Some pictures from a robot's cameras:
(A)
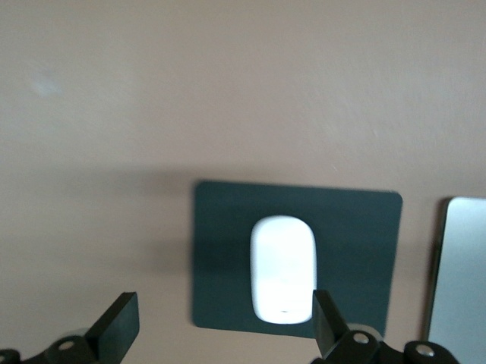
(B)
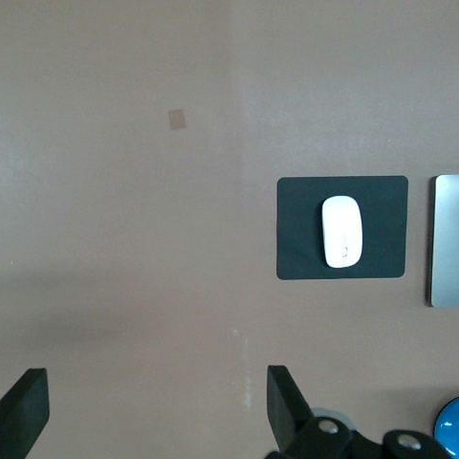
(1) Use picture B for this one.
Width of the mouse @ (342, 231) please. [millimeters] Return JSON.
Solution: {"answer_mm": 60}
